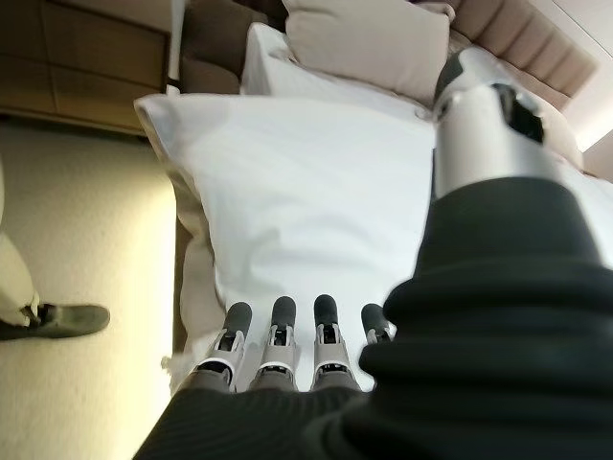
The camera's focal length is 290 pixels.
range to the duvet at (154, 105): 0.450 meters.
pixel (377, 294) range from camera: 0.331 meters.
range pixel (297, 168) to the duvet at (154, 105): 0.243 meters.
